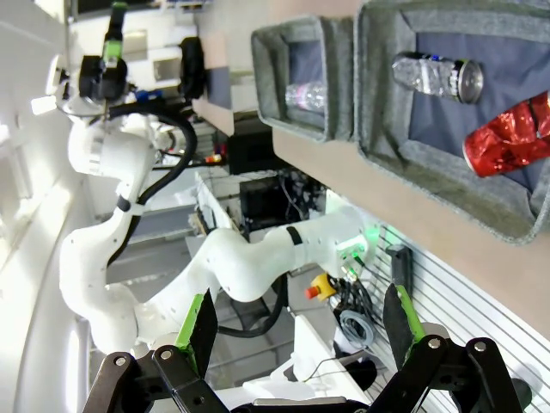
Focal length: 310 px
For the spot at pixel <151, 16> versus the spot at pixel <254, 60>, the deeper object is the spot at pixel <151, 16>.
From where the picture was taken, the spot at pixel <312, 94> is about 0.55 meters away.
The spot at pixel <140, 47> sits 3.78 meters from the camera.
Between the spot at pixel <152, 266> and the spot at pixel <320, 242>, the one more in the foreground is the spot at pixel <320, 242>.
